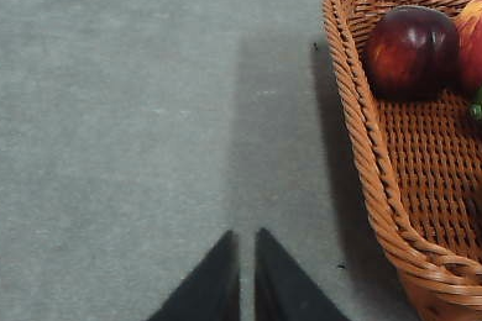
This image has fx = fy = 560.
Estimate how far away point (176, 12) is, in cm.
50.2
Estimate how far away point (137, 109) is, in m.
0.366
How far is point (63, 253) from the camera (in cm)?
26.0
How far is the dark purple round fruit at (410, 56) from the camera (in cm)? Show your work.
Real size ≈ 6.3 cm
Endpoints: (410, 5), (410, 99)
Size in pixels = 99 − 5 = 94 px
Distance from the camera = focal length × real size ÷ size in pixels = 560 × 6.3 ÷ 94 = 37.5 cm
